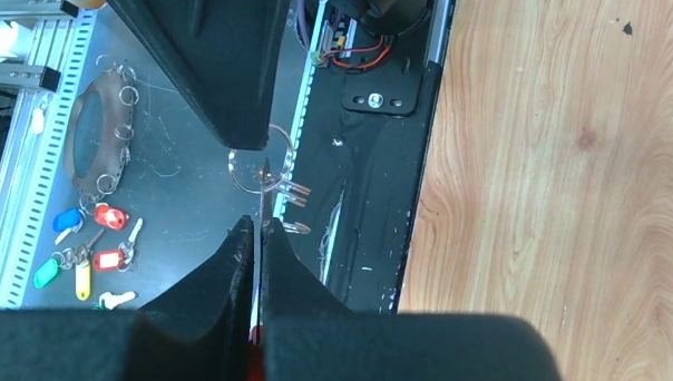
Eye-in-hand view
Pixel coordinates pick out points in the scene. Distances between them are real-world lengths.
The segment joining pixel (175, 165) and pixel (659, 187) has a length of 43 centimetres.
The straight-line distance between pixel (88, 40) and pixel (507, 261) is 57 centimetres.
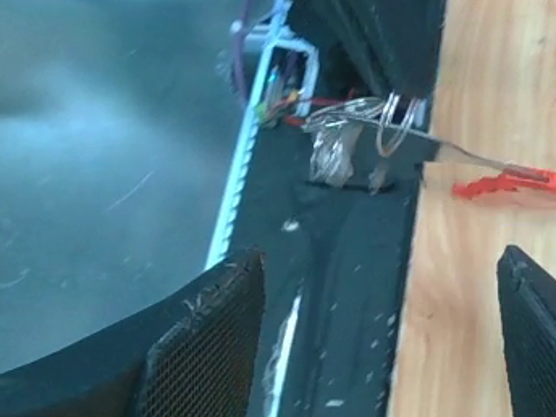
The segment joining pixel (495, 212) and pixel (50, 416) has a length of 40 centimetres.
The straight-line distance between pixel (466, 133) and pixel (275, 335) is 18 centimetres.
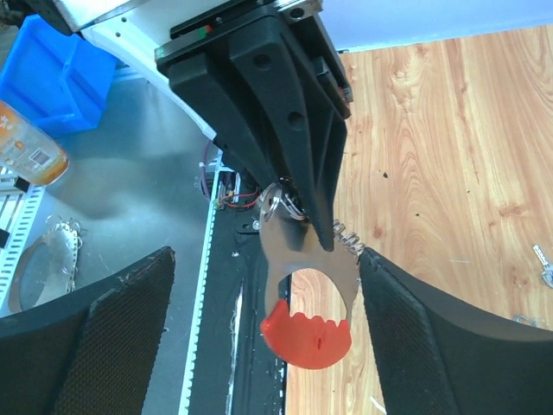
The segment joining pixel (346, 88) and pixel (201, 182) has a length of 42 centimetres.
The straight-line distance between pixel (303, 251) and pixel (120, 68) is 74 centimetres.
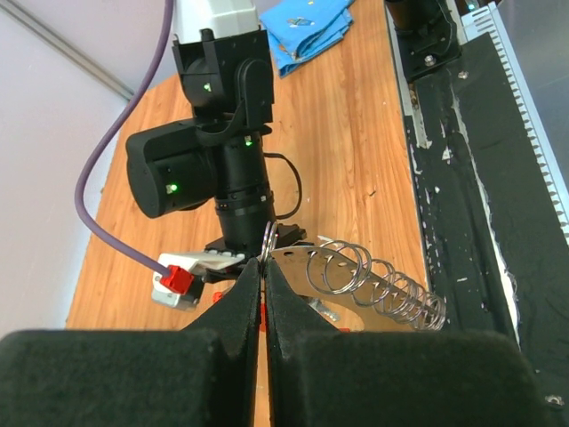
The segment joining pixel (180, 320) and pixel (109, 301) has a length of 21 centimetres.
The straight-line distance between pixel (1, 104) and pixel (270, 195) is 74 centimetres.
